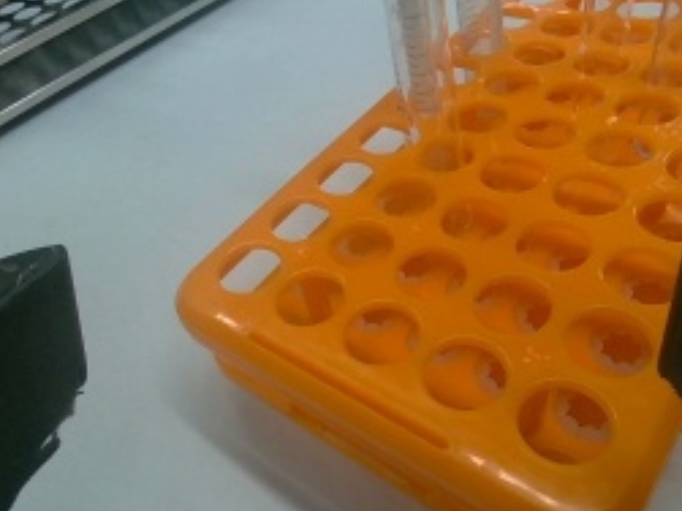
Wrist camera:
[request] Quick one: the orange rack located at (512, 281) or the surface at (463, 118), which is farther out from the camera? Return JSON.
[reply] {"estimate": "surface at (463, 118)"}
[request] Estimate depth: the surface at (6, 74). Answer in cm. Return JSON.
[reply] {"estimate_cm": 35.1}
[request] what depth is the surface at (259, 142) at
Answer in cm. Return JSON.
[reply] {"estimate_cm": 30.0}
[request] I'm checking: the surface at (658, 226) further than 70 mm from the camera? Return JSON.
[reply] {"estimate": true}
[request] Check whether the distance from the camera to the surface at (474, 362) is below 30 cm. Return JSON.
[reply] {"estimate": true}
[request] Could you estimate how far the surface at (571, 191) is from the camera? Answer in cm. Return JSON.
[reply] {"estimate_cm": 16.7}
